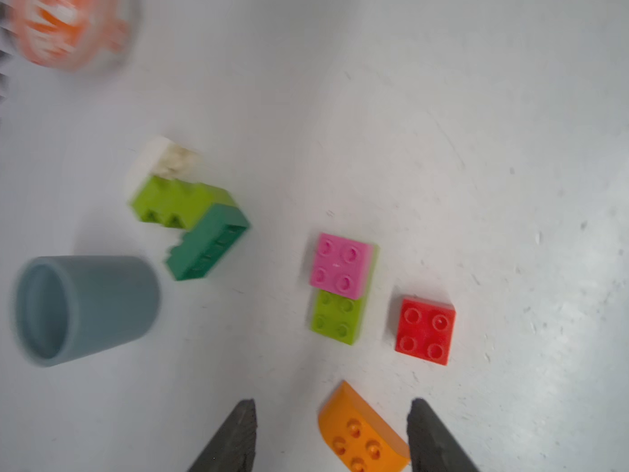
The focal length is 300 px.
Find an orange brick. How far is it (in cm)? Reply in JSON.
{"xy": [360, 442], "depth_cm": 18.3}
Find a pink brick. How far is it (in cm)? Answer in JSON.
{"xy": [341, 264], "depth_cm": 18.5}
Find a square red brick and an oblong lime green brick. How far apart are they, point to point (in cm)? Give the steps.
Square red brick: pixel (424, 330), depth ~ 17.4 cm
Oblong lime green brick: pixel (337, 322), depth ~ 19.5 cm
Offset in the image plane ~ 4.8 cm
Depth offset = 19.5 - 17.4 = 2.1 cm
Total distance = sqrt(offset in the image plane**2 + depth offset**2) = sqrt(4.8**2 + 2.1**2) = 5.2 cm
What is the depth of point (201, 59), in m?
0.26
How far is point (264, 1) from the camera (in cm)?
23.5
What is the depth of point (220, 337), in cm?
24.7
